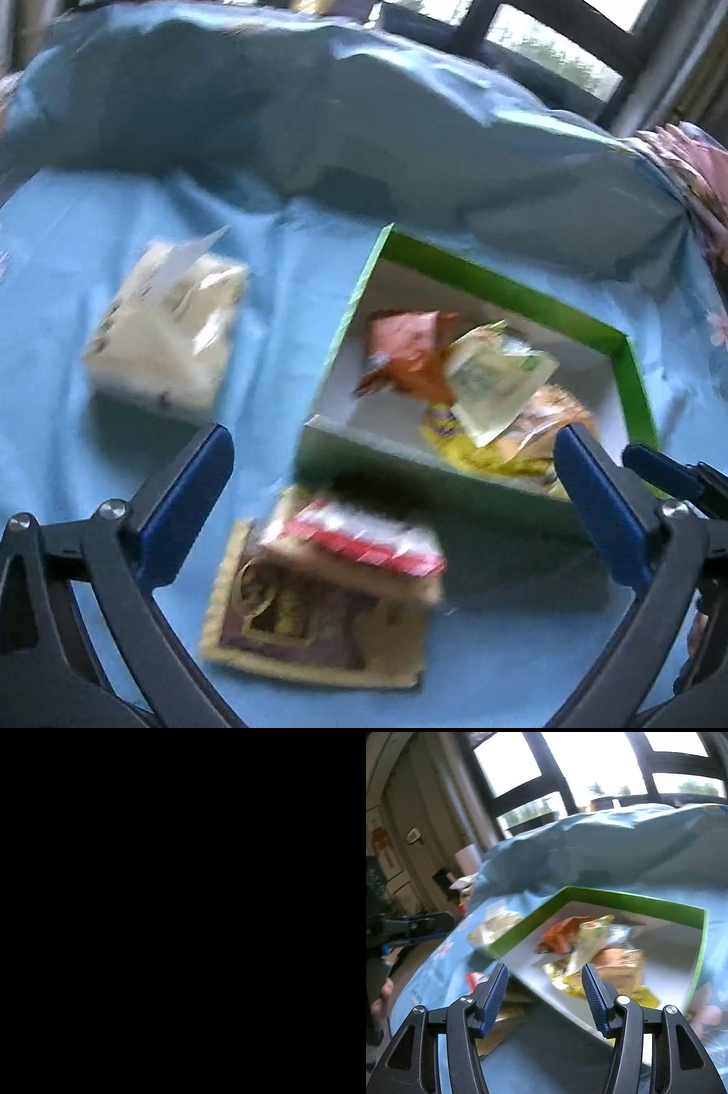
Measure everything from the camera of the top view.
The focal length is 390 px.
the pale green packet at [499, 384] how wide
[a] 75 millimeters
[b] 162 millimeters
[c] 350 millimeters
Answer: [a] 75 millimeters
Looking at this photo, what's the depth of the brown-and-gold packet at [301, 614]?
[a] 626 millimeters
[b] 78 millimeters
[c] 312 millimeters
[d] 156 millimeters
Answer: [d] 156 millimeters
